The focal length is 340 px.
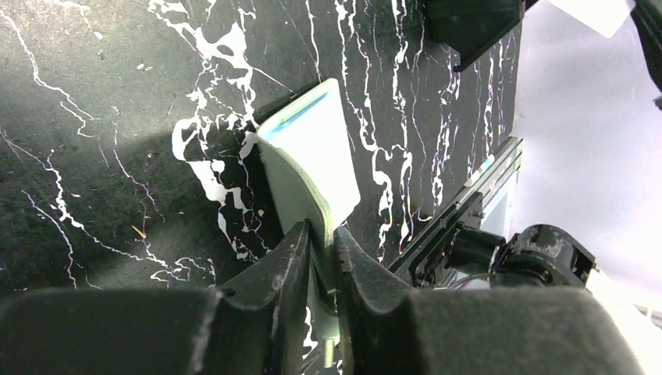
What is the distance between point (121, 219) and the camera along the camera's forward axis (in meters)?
0.152

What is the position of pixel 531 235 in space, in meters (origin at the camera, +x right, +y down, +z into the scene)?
(0.239, 0.052, 0.388)

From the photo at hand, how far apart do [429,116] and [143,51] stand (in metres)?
0.276

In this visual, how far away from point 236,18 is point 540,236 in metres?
0.388

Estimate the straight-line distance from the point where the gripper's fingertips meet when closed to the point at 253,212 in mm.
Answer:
71

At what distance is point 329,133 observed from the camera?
23.8cm

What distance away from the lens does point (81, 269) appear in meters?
0.144

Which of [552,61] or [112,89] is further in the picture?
[552,61]

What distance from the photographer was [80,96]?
0.131 meters

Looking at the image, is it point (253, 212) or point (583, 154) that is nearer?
point (253, 212)

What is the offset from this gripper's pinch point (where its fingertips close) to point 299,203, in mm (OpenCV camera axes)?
(-10, -12, 10)

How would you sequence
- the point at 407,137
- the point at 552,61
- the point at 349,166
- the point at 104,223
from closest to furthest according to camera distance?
the point at 104,223, the point at 349,166, the point at 407,137, the point at 552,61

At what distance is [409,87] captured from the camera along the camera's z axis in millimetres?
305

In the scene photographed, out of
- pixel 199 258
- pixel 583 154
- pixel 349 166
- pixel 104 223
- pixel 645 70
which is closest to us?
pixel 104 223

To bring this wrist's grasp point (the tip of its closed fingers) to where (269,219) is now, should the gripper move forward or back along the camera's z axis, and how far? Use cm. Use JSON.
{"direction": "forward", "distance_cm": 6.8}

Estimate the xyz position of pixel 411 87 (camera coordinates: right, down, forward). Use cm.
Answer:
(7.8, -9.4, 30.6)

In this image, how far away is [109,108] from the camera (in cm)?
13.9

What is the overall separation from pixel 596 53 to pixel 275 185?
543 mm

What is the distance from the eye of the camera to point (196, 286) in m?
0.188

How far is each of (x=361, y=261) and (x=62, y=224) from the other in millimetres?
123

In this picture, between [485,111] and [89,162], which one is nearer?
[89,162]

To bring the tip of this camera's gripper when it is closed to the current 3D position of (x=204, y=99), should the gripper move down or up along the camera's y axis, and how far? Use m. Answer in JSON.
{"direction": "up", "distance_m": 0.063}

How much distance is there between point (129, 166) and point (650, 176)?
689 mm

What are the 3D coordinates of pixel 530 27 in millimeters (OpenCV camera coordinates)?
(315, -250, 512)

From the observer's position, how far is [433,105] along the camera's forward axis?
1.136ft

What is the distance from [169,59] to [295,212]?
0.092 meters

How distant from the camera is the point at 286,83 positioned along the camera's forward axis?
0.667 feet
